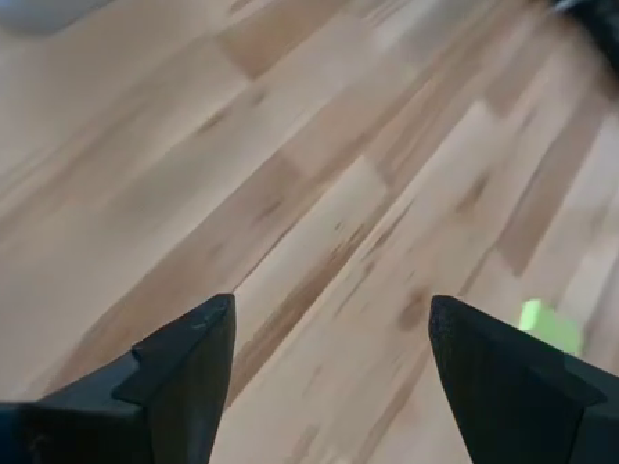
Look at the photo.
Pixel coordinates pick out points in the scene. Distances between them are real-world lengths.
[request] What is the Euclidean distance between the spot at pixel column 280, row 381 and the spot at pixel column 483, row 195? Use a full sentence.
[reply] A string stretched from the spot at pixel column 280, row 381 to the spot at pixel column 483, row 195 would measure 9.2 inches.
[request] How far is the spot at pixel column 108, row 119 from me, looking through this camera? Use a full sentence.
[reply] The spot at pixel column 108, row 119 sits 10.0 inches from the camera.
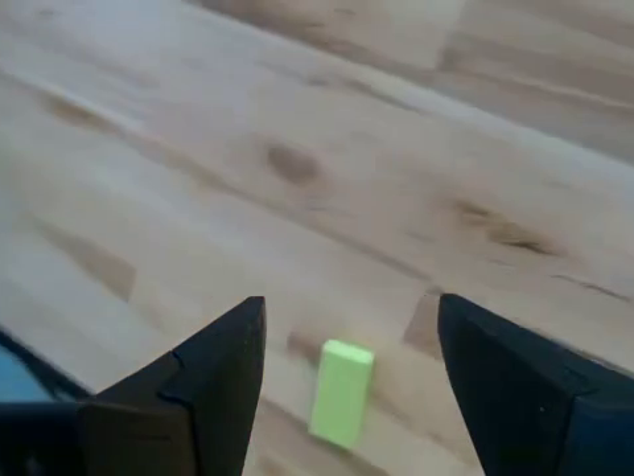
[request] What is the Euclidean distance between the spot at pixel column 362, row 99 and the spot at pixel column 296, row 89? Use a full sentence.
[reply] A string stretched from the spot at pixel column 362, row 99 to the spot at pixel column 296, row 89 would measure 1.6 inches.
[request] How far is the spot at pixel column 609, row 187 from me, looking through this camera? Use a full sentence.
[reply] The spot at pixel column 609, row 187 sits 7.8 inches from the camera.
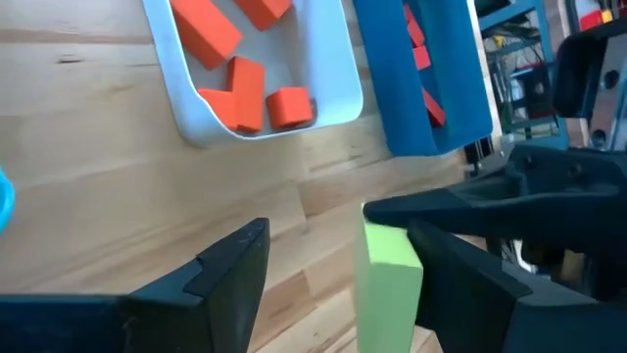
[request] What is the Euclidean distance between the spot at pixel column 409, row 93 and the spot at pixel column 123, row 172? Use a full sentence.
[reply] A string stretched from the spot at pixel column 409, row 93 to the spot at pixel column 123, row 172 would measure 11.9 inches.
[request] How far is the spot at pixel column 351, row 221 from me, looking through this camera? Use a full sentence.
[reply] The spot at pixel column 351, row 221 sits 14.2 inches from the camera.
